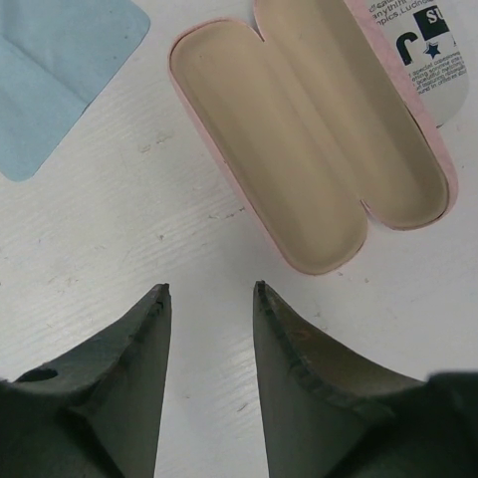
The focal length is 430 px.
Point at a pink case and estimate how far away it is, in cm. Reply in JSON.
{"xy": [311, 139], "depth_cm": 26.5}
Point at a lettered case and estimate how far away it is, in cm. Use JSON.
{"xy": [420, 51], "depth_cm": 22.7}
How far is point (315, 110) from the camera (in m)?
0.261
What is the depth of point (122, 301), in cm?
26.7
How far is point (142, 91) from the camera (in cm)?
26.9
